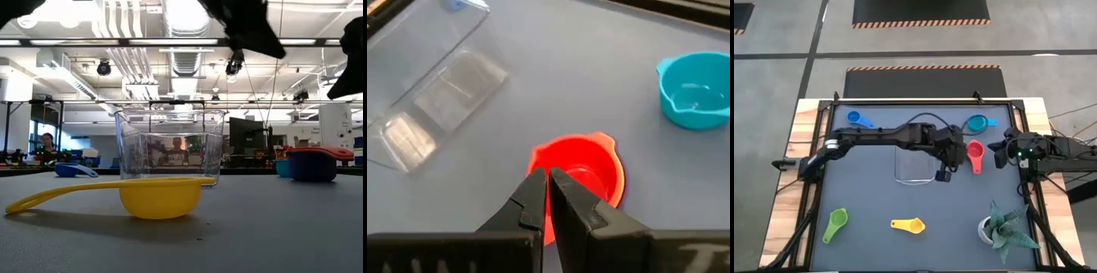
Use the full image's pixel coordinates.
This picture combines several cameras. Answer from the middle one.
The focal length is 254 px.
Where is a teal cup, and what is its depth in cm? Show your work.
Location: (703, 86)
Edge pixels: (716, 127), (716, 52)
Size in the image = 127 − 52 = 75 px
Actual size ≈ 6.8 cm
Depth = focal length × actual size ÷ size in the image = 254 × 6.8 ÷ 75 = 23.0 cm
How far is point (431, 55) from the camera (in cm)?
43.9
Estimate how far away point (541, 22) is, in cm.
38.3
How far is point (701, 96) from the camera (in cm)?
24.9
